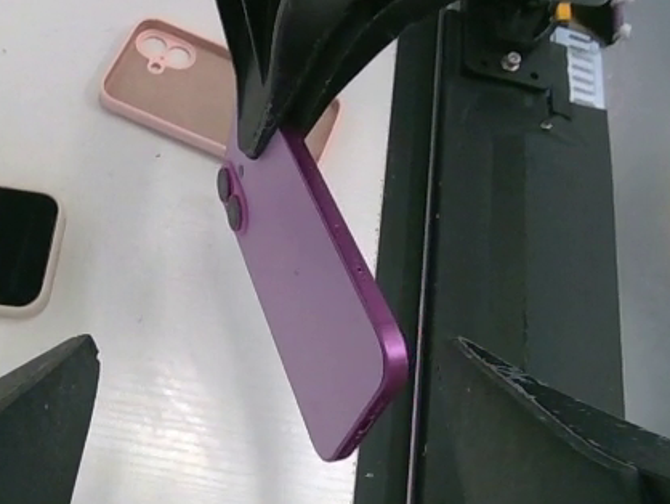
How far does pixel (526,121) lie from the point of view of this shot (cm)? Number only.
47.2

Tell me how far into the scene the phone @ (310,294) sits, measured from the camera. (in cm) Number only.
21.3

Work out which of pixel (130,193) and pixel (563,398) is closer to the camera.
pixel (563,398)

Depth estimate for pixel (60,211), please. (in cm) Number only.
34.9

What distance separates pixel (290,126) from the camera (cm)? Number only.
23.2

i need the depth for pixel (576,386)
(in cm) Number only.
39.9

